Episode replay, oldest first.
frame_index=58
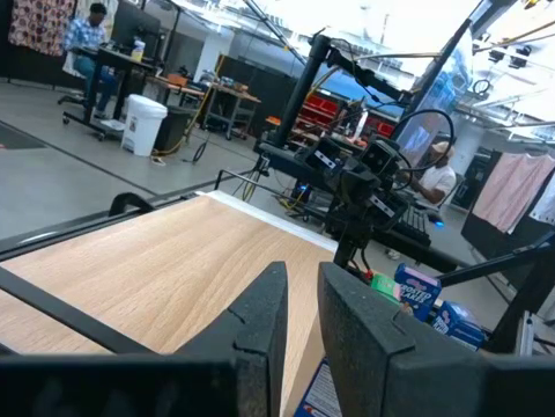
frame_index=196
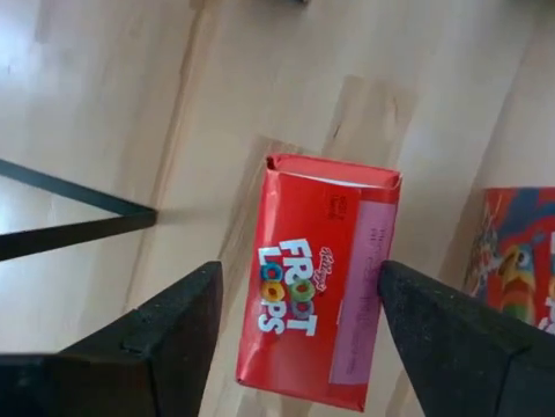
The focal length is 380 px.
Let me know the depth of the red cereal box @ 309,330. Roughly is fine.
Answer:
0.1 metres
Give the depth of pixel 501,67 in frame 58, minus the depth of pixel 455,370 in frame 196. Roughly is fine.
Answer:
4.1 metres
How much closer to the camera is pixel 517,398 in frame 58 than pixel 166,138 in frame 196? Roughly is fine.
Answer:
0.2 metres
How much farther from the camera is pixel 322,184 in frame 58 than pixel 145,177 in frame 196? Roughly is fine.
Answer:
1.0 metres
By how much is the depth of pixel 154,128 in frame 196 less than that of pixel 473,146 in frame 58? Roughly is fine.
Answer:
4.5 metres
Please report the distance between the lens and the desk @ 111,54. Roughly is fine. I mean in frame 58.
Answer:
3.8 metres
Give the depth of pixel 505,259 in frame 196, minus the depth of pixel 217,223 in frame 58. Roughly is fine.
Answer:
-0.3 metres
